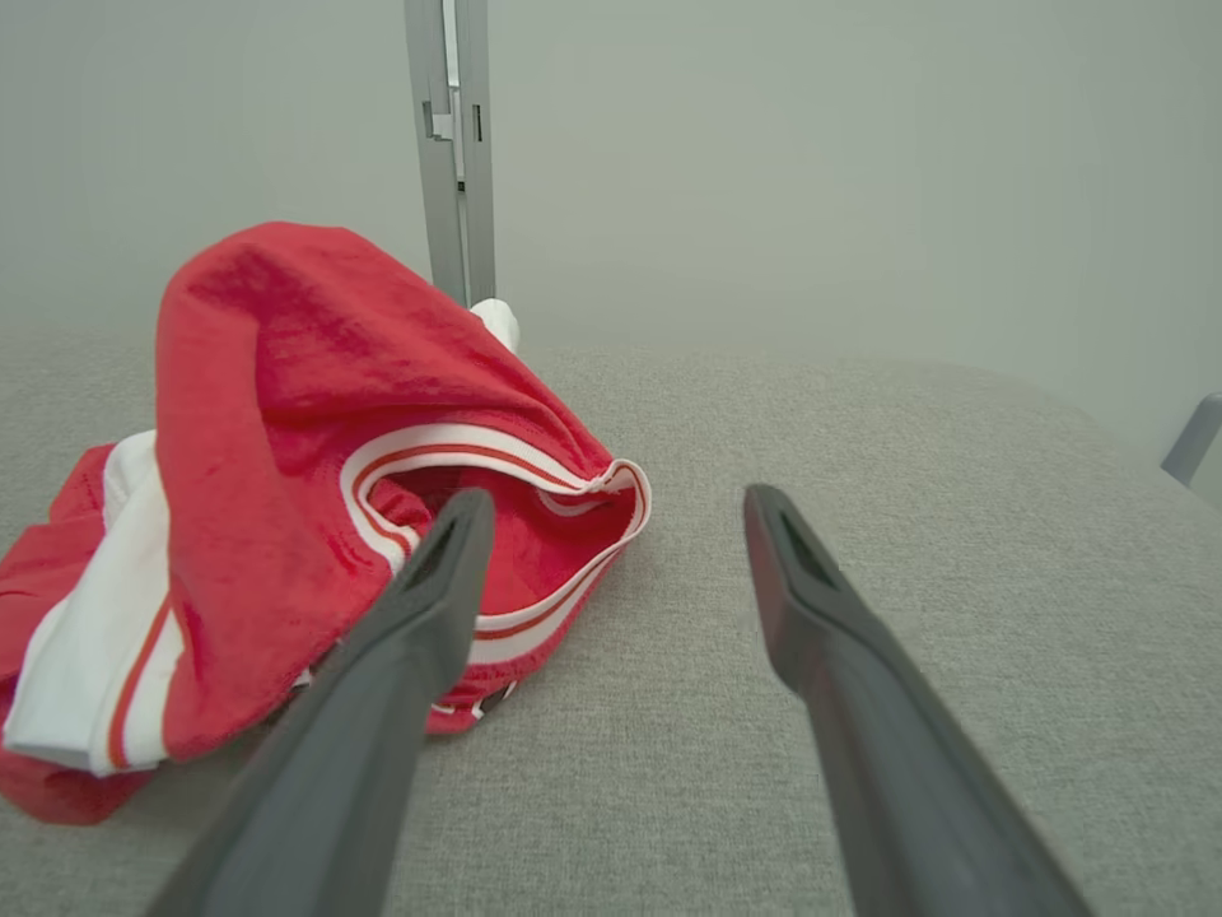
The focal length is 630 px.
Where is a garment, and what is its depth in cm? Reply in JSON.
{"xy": [223, 543], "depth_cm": 14.9}
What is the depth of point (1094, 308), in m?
0.74
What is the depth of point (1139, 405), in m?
0.81
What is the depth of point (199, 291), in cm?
17.7
